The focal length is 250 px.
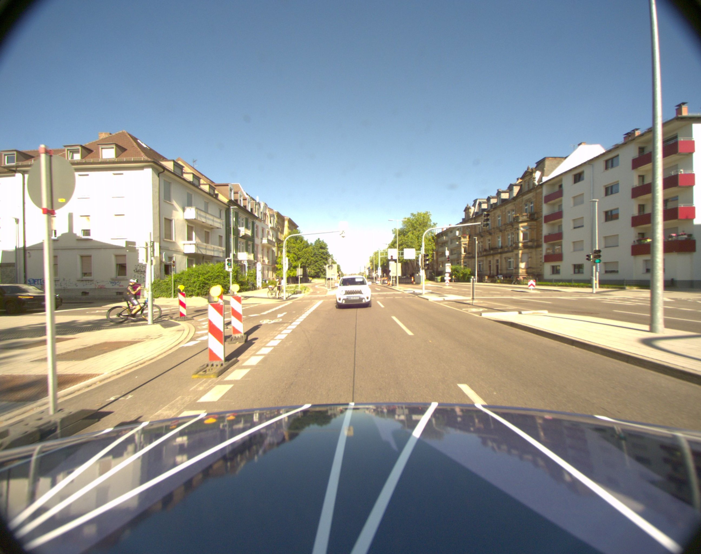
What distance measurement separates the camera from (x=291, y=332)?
7871mm

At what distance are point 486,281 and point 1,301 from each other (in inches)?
2079

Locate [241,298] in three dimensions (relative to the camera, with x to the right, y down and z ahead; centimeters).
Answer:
(-936, 160, 2087)

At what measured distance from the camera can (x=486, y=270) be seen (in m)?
49.3

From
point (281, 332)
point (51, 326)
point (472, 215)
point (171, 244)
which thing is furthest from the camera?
point (472, 215)

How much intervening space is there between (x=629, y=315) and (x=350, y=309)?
1160 cm

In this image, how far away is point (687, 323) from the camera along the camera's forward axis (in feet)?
26.3

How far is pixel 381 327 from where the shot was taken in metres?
8.23

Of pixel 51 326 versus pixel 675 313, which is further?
pixel 675 313

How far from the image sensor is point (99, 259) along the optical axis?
21.3 meters

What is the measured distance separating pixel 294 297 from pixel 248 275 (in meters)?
15.4

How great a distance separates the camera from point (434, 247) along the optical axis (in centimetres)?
6767

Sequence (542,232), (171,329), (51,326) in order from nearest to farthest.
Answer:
(171,329) < (51,326) < (542,232)

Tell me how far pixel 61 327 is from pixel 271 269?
4366 cm

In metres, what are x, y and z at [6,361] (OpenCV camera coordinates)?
(-7.55, 1.79, 5.39)

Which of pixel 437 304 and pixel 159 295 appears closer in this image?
pixel 437 304

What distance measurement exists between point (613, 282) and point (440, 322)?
29404 millimetres

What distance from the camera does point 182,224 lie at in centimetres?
2455

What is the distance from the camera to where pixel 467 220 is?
5610cm

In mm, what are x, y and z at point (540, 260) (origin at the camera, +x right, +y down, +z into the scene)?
(27091, -2829, 35376)

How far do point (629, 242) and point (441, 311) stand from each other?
26.8 m

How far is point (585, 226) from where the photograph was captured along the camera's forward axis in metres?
28.6
